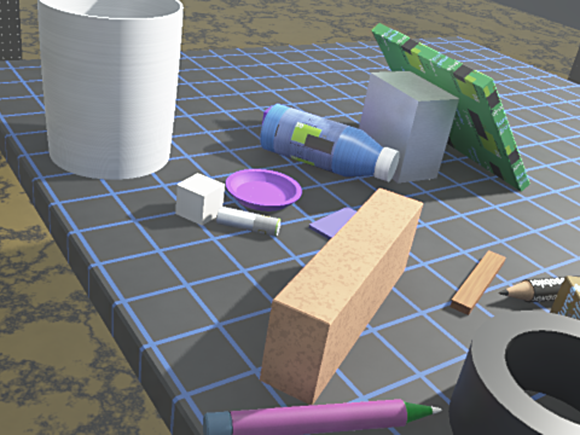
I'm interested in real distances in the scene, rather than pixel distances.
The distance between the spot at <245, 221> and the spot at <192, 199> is 2 inches.
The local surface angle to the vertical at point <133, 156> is 3°.
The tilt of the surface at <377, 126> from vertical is 0°.
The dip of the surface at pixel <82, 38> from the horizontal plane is 90°.
